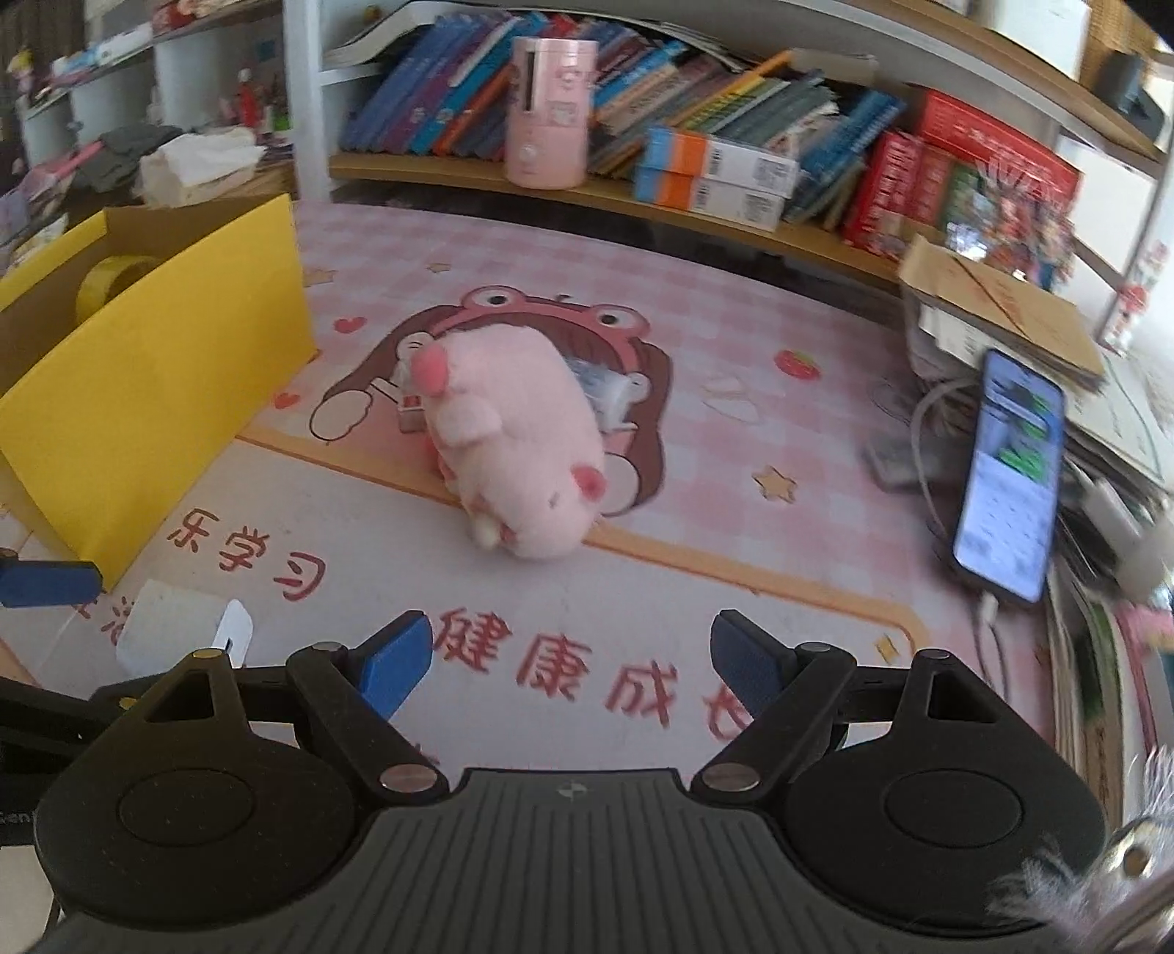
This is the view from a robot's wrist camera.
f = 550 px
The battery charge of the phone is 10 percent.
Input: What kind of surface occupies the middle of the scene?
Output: It is a desktop with a pink checkered pattern, cartoon artwork and Chinese characters.
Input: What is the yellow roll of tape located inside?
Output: The yellow box
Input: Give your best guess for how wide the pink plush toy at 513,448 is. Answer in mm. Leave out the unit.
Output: 71
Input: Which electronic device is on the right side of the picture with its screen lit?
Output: A mobile phone
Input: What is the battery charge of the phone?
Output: The battery charge of the phone is 10 percent.
